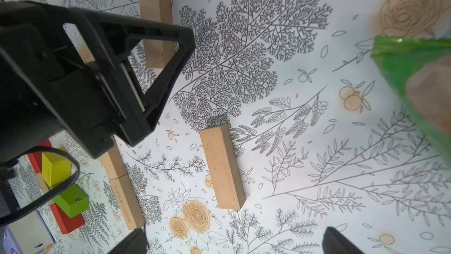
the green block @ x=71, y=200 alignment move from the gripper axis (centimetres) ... 28.3 left and 15.2 down
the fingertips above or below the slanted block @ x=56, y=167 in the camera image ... below
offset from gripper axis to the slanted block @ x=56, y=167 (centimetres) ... 30.8 left and 10.2 down
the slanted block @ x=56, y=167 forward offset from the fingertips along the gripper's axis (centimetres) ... 19.4
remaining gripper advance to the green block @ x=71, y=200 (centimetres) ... 17.0
